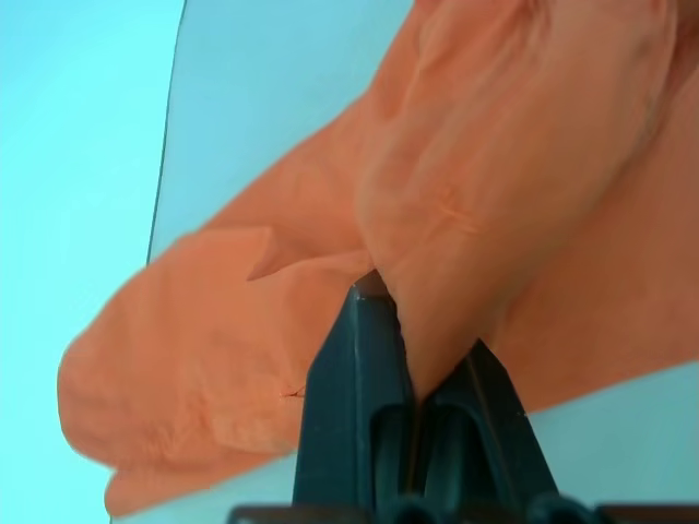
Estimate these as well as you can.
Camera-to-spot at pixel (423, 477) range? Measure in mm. 64
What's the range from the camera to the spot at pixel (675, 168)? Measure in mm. 110
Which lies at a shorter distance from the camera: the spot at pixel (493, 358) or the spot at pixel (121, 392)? spot at pixel (493, 358)
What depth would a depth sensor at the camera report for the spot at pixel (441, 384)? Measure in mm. 64
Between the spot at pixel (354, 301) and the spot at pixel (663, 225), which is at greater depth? spot at pixel (663, 225)
